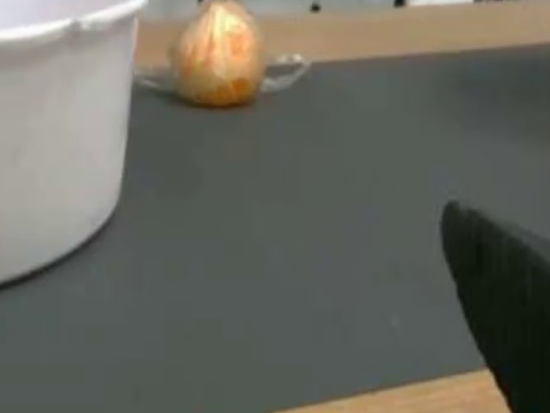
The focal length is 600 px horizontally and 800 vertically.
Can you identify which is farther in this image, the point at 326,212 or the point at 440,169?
the point at 440,169

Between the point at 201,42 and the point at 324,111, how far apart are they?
4.22 inches

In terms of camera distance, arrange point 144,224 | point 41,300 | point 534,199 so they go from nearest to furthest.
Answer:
point 41,300
point 144,224
point 534,199

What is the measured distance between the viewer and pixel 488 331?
0.118 metres

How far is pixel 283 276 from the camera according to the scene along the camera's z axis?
11.38 inches

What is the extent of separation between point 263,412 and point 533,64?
0.522 meters

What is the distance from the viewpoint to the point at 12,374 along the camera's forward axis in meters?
0.217

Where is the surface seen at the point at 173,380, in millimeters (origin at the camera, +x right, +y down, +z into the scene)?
(-39, 50, 225)

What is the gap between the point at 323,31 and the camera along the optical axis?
77.1cm

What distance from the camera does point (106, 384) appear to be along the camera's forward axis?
220mm

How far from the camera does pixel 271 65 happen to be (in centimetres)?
60.9

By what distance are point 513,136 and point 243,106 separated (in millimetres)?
198

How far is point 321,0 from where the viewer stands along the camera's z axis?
3.344 metres

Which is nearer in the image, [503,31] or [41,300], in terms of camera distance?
[41,300]

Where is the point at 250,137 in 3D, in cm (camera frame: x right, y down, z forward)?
(-1.9, -3.7, 43.6)

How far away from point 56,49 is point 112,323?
8.9 cm

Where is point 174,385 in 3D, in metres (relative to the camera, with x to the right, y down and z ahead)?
(-0.038, 0.051, 0.223)

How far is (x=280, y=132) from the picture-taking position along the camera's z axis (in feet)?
1.472

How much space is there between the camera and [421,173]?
1.318 feet

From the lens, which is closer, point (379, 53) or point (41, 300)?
point (41, 300)

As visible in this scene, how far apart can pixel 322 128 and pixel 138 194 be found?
0.164 m

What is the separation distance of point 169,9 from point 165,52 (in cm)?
250.6

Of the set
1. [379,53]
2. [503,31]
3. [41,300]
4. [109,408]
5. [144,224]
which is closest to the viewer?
[109,408]
